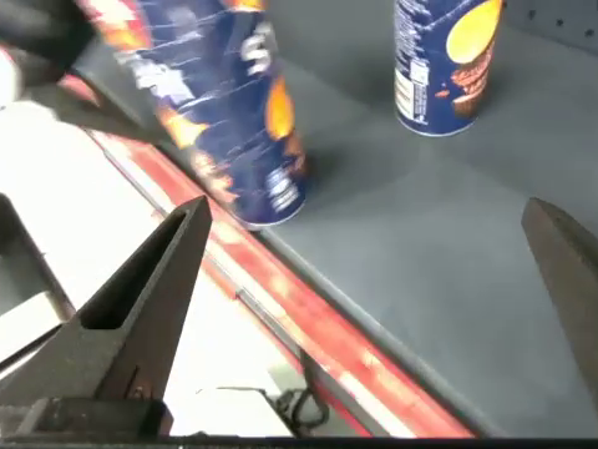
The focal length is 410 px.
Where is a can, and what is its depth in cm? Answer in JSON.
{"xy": [444, 26], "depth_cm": 23.2}
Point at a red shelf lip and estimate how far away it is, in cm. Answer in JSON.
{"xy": [353, 361], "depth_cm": 23.6}
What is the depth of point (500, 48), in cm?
34.5
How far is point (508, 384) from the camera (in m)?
0.210
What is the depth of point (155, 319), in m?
0.087
